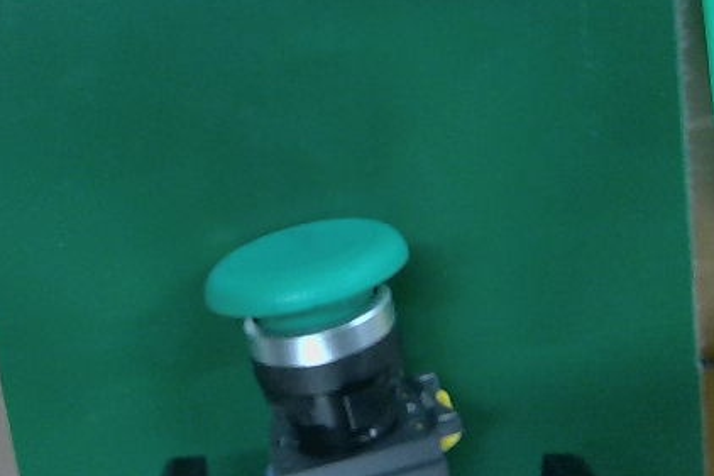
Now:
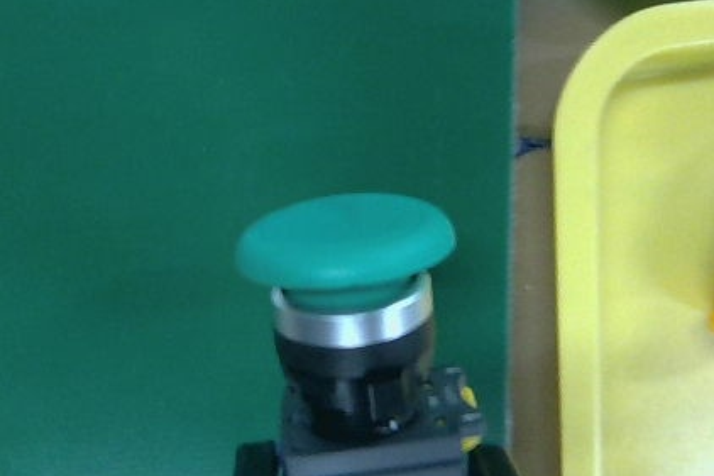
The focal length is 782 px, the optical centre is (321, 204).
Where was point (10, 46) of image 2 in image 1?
[156, 392]
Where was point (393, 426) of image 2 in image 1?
moved
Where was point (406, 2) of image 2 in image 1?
[575, 304]
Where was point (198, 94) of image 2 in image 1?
hidden
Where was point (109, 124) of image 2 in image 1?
[261, 460]
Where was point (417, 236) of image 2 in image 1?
moved
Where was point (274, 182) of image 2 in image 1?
out of view
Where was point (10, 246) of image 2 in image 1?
out of view
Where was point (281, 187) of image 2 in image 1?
out of view
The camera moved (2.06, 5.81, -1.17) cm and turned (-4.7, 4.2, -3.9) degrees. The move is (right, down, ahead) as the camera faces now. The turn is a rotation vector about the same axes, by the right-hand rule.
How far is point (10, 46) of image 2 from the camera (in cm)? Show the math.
Same point in image 1: (156, 392)
Lens distortion: small
With the camera's turn undone = (156, 392) rotated by (4.7, -4.2, 3.9) degrees = (88, 315)
Disparity in y = 315 - 46 = 269 px
Pixels from centre = 315 - 204 = 111 px
Depth = (focal length * move down - pixels from centre * move ahead) / disparity = (782 * 5.81 - 111 * (-1.17)) / 269 = (4543.42 - (-129.87)) / 269 = 4673.29 / 269 = 17.4 cm
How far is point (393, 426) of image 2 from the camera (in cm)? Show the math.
Same point in image 1: it moved, so can't triangulate
Depth: about 14.5 cm
